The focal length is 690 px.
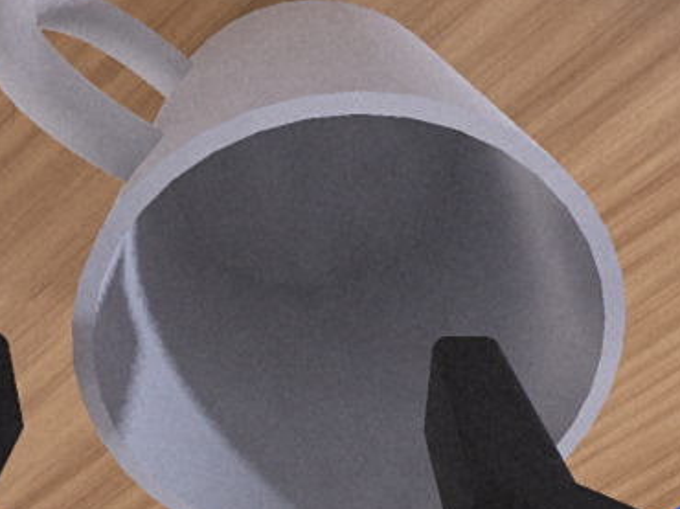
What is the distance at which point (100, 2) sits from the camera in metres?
0.134

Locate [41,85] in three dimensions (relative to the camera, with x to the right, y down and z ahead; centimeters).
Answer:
(-4.3, -2.4, 9.4)

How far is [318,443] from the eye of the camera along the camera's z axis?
0.477ft

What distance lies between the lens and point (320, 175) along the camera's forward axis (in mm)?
183

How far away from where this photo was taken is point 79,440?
222 millimetres

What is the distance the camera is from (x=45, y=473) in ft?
0.746

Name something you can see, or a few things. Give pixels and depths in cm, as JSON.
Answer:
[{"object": "mug", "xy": [306, 261], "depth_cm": 19.5}]

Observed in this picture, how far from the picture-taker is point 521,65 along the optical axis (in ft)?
0.587

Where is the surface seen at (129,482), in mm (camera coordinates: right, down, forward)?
(-69, 74, 232)

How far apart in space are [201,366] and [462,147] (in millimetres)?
85

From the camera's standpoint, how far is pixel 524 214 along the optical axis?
0.137 metres

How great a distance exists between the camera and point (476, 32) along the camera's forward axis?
6.84 inches

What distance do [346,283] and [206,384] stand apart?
0.064 meters
